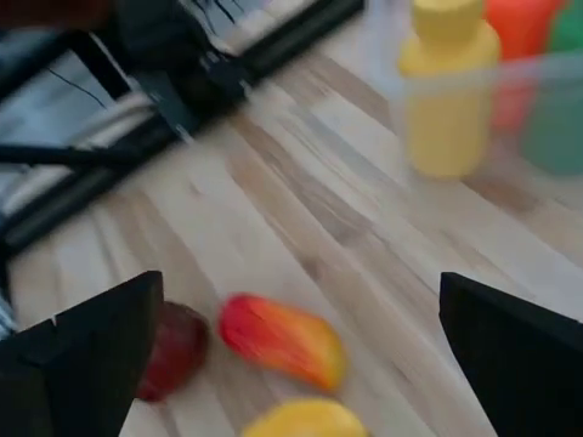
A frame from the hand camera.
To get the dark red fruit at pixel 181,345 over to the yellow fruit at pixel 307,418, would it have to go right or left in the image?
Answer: right
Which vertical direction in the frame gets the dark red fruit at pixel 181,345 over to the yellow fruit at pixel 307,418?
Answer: down
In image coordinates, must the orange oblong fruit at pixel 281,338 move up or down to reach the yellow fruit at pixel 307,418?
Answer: down
